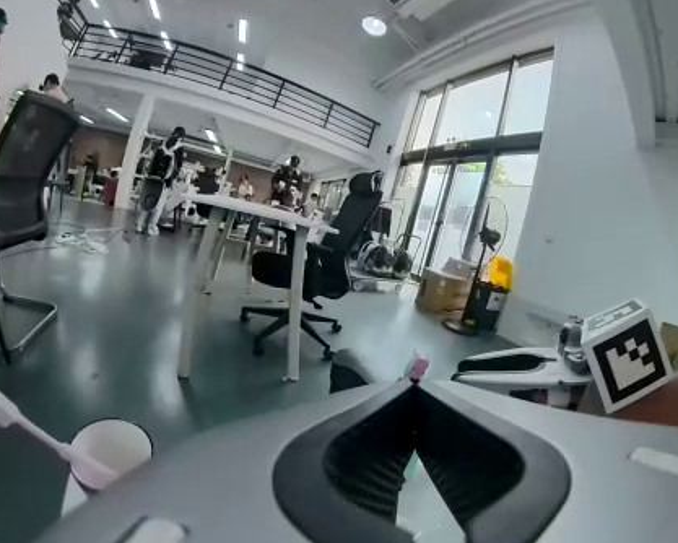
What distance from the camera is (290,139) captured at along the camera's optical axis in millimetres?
5177

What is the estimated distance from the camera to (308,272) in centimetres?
128.5

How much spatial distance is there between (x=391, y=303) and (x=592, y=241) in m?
2.294

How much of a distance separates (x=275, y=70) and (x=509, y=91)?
15.700ft

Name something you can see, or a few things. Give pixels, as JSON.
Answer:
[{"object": "cup", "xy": [106, 452]}]

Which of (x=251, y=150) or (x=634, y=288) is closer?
(x=634, y=288)

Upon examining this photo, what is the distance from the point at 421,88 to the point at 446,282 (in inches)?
188.97

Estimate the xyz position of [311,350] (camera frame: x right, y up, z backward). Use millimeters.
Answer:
(-174, -464, -1460)

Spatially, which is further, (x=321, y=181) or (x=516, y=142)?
(x=321, y=181)

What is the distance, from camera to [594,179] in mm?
1513

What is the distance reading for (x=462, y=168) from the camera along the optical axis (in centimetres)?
359.1

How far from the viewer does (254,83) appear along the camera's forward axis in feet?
14.965

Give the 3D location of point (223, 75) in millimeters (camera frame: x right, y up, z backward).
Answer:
(-2588, 3871, -4250)

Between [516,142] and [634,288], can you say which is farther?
[516,142]

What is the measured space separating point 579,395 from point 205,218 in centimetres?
501.5

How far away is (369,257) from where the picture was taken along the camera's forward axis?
314.0cm

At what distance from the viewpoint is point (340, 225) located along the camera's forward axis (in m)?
1.556

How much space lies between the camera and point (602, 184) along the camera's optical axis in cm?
143.6
